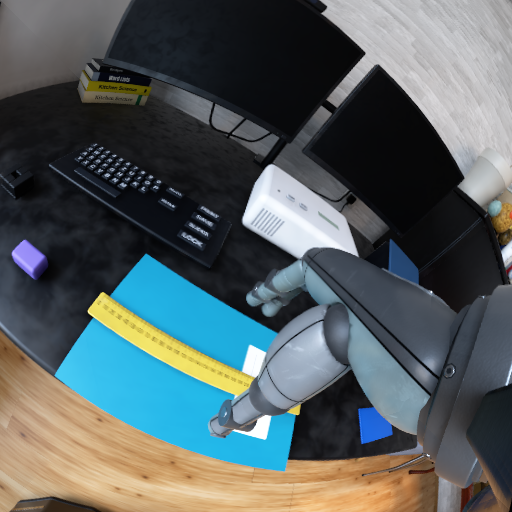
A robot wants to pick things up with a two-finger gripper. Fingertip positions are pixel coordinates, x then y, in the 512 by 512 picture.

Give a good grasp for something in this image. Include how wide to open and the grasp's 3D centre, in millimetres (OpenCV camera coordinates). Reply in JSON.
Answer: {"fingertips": [[18, 277], [42, 249]], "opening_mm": 52, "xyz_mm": [-282, 9, 182]}

